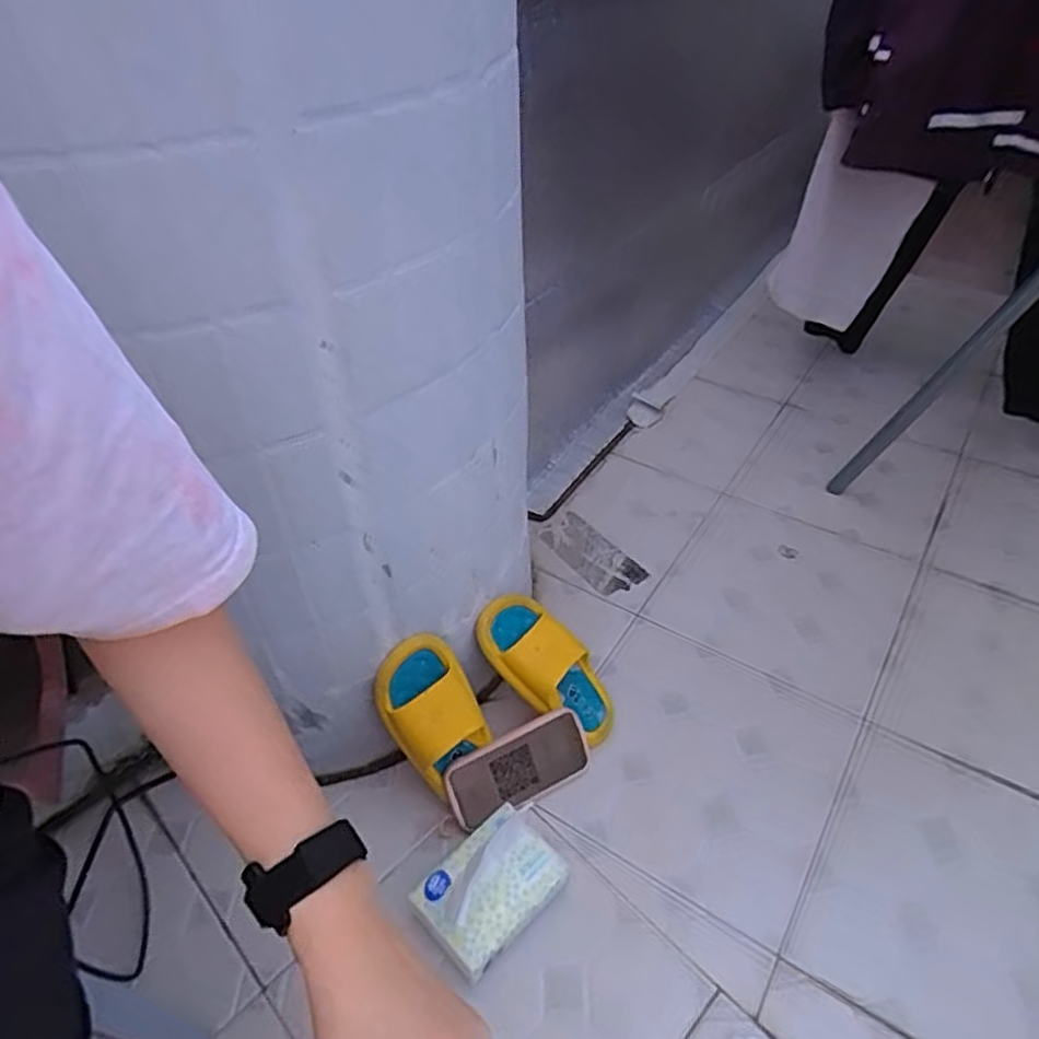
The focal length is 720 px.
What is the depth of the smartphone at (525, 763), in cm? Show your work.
Opposite edges: (449, 805), (584, 733)
Physical size across the line of sight: about 16.6 cm
Apparent size = sqrt((584 - 449)^2 + (805 - 733)^2) = 153 px
Distance from the camera = focal length * physical size / apparent size = 720 * 16.6 / 153 = 78.1 cm
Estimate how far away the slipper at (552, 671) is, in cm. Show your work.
Opposite edges: (486, 605), (611, 729)
Physical size across the line of sight: about 20.0 cm
Apparent size = sqrt((611 - 486)^2 + (729 - 605)^2) = 176 px
Distance from the camera = focal length * physical size / apparent size = 720 * 20.0 / 176 = 81.8 cm
